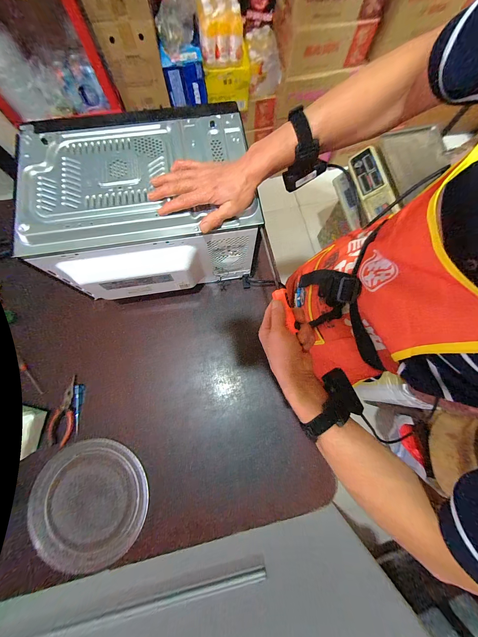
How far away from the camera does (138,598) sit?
3.063 feet

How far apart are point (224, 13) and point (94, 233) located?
110.6 cm

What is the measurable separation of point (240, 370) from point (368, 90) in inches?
21.15

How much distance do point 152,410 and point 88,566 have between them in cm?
34.3

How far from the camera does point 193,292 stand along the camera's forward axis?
629mm

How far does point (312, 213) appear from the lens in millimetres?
1510

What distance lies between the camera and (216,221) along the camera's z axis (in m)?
0.383

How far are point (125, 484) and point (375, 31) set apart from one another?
73.48 inches

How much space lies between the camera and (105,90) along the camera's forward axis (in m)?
0.981

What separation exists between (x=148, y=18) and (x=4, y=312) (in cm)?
113.1

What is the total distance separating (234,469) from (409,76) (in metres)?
0.729

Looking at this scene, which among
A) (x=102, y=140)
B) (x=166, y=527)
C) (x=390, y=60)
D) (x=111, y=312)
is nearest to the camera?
(x=390, y=60)

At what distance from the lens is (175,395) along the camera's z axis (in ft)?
1.877

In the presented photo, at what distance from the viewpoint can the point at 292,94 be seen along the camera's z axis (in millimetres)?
1102

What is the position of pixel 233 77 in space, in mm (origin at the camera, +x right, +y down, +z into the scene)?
(-26, -1067, 1019)

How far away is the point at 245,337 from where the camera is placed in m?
0.597

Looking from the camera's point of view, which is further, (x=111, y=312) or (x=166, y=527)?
(x=111, y=312)

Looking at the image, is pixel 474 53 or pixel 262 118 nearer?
pixel 474 53

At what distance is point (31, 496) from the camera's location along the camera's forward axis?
536 millimetres

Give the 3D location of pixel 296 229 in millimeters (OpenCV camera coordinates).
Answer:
(379, -590, 1520)

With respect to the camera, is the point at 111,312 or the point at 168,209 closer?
the point at 168,209

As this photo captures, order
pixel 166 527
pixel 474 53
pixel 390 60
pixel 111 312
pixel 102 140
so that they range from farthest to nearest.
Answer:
pixel 111 312 > pixel 166 527 > pixel 102 140 > pixel 390 60 > pixel 474 53

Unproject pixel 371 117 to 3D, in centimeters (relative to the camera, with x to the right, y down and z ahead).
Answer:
(17.8, -27.0, 30.8)
